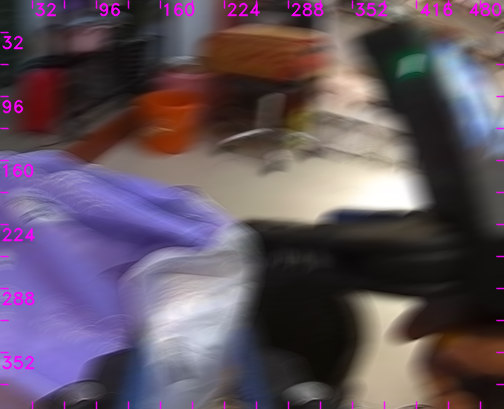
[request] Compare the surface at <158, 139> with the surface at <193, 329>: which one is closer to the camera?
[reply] the surface at <193, 329>
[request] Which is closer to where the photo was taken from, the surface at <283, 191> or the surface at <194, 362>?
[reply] the surface at <194, 362>
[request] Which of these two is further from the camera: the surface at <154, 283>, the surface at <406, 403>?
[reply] the surface at <406, 403>
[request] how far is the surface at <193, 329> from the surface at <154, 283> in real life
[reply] 2.1 cm
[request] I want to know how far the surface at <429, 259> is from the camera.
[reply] 9.4 cm
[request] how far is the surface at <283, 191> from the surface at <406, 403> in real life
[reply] 99.7 cm
